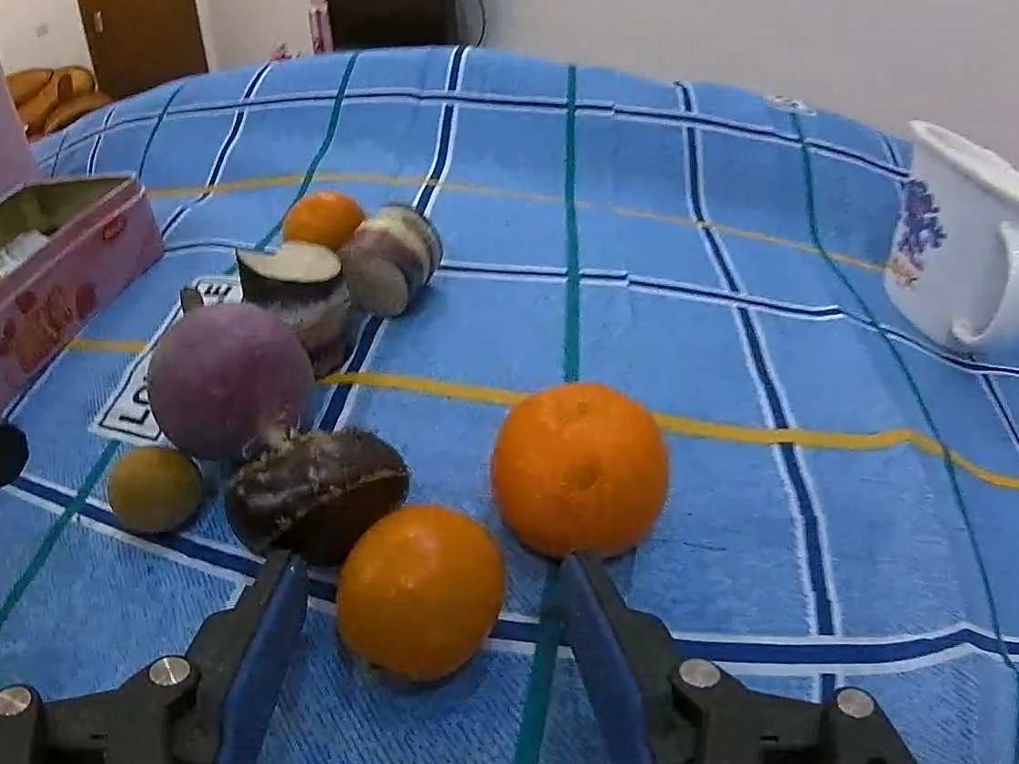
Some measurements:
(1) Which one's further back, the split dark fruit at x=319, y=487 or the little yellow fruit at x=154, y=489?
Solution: the little yellow fruit
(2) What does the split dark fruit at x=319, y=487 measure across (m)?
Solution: 0.039 m
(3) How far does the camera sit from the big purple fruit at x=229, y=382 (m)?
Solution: 0.143 m
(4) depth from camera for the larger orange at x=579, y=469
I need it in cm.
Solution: 12.6 cm
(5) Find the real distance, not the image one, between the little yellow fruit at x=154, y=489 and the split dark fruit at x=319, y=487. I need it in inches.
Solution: 2.4 in
